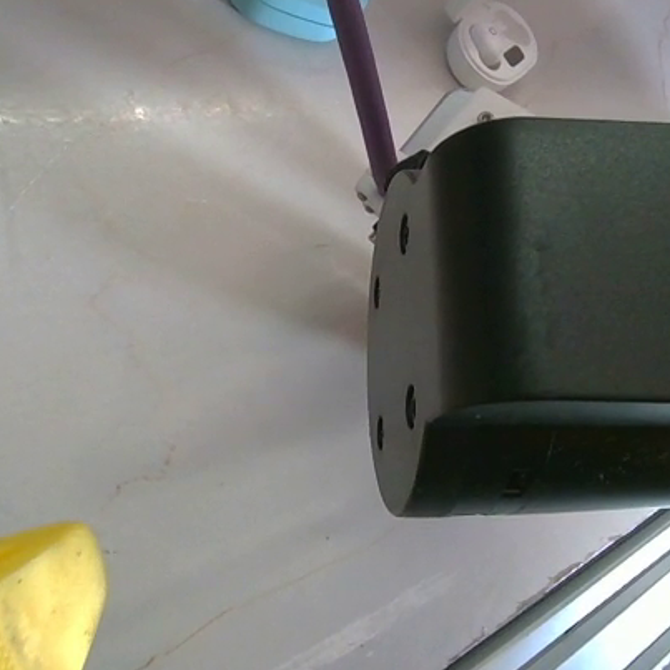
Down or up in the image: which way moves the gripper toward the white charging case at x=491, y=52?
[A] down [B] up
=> [B]
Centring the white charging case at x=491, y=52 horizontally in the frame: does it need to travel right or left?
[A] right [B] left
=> [B]
